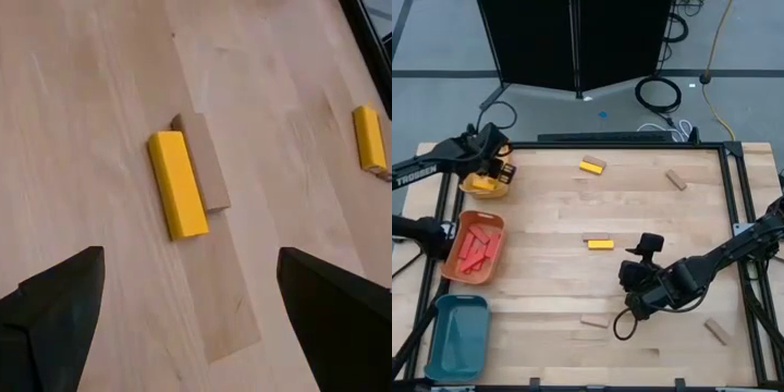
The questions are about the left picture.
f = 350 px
the tan block located at (202, 161) left/right from fingers (centimeters; positive means left) ... -2.0
estimated depth of the yellow block located at (177, 183) (centimeters) ... 23.8
end effector to the tan block located at (202, 161) axial (centimeters) ... 15.3
